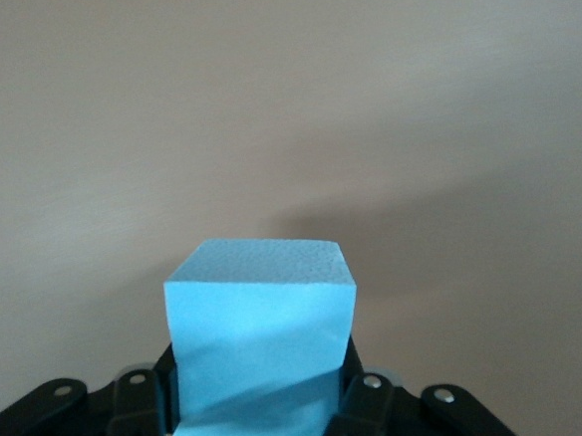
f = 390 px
> Tell me the distance between the camera and pixel column 464, row 347.
About 9.9 inches
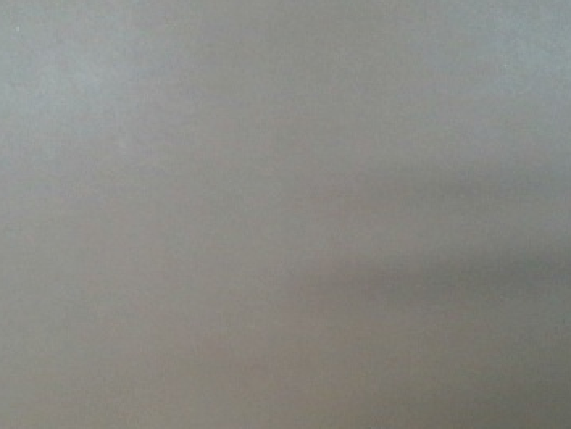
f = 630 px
> Tell me the distance between the camera and pixel column 304, row 100.
About 22.3 inches
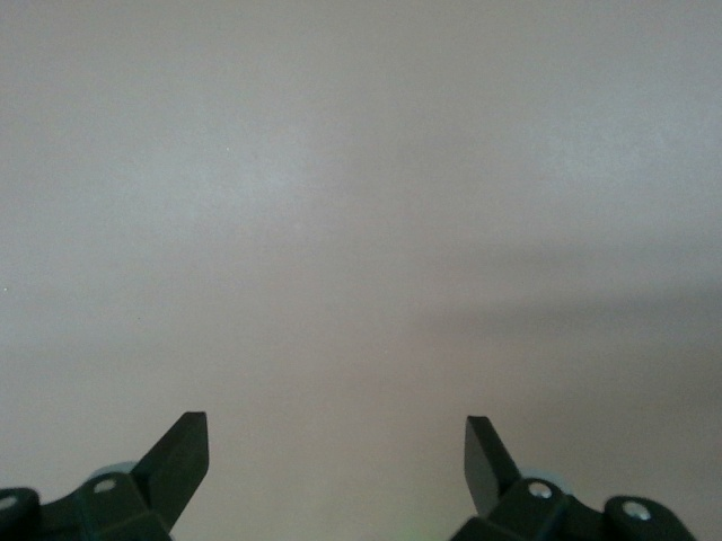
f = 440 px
> Tell me the distance between the camera and pixel column 591, row 225.
About 22.4 inches
